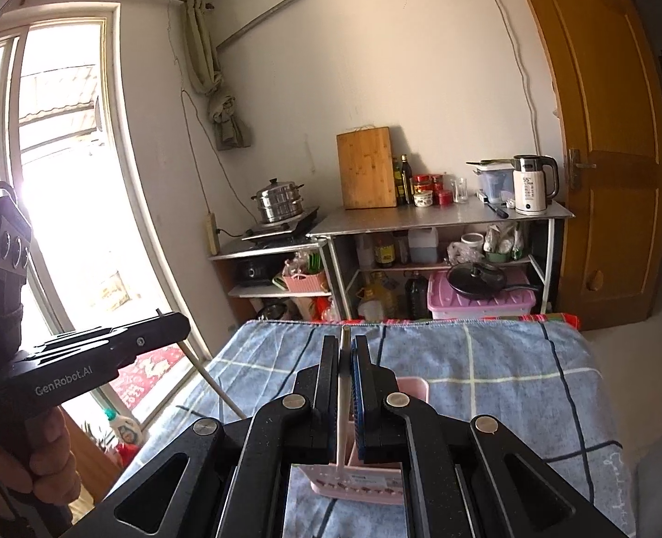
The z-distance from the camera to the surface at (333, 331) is 60.7 centimetres.
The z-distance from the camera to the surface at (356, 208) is 158.1 centimetres.
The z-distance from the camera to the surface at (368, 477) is 22.8 centimetres.
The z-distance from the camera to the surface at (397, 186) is 147.2 centimetres.
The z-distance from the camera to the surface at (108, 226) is 238.2 centimetres.
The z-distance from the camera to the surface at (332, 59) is 130.8 centimetres.
